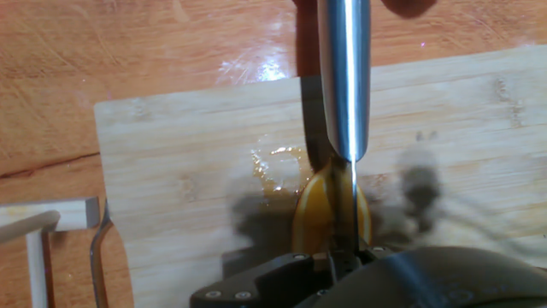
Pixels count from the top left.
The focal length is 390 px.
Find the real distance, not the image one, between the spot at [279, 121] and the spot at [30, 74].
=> That's roughly 17.6 centimetres.
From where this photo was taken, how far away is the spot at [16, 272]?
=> Approximately 26.7 centimetres.
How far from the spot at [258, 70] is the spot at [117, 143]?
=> ~10.7 centimetres
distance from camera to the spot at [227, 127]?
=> 25.8 centimetres, roughly.
